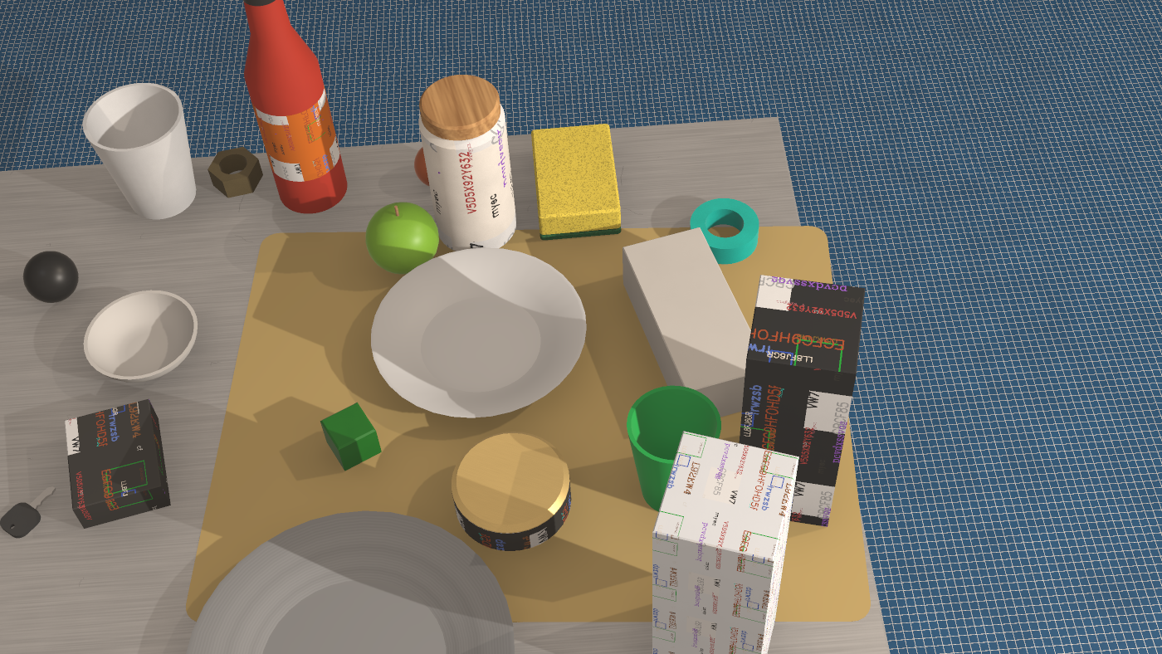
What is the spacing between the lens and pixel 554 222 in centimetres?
119.2

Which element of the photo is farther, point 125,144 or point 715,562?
point 125,144

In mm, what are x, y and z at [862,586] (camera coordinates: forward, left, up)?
(999, -196, -181)

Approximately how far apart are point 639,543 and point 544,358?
17.7 centimetres

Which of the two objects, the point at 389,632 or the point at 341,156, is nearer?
the point at 389,632

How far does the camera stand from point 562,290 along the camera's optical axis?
1151 mm

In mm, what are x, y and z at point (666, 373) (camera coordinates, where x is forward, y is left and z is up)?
(1104, -65, -35)

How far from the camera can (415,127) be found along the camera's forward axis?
2.534m

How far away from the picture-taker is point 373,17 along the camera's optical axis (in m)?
2.725

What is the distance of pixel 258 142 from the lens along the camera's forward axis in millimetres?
2526

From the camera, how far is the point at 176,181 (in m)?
1.216

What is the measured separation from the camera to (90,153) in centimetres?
252.4

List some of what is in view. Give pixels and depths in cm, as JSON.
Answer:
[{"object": "cube", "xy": [351, 436], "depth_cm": 105.6}, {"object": "box", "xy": [689, 316], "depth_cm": 109.4}]

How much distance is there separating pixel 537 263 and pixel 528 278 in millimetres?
14

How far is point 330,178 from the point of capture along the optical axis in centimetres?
122.2

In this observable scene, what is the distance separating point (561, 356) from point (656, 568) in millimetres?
314

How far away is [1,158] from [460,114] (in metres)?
1.711
